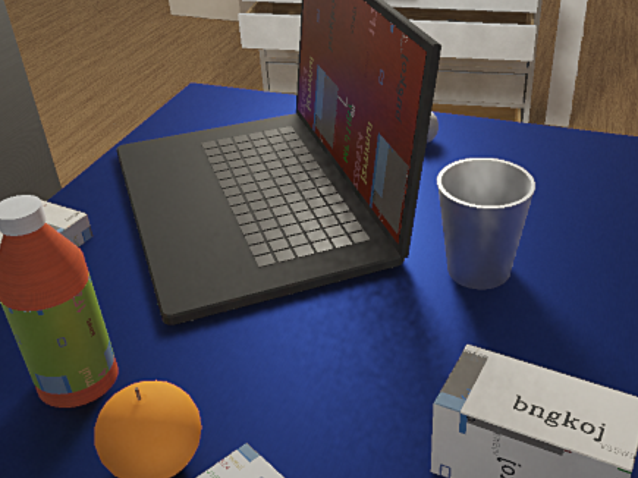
1. The box near [537, 439]: less than 0.8 metres from camera? (yes/no)
yes
2. Taking 0.91 metres as the threshold, is the bottle near [52, 307] beyond it from the camera? (yes/no)
no
3. Let me know the depth of the spot at [335, 69]. In meters, please.
about 0.810 metres
4. From the camera, how far is the laptop near [295, 169]? In meters, please.
about 0.846 metres
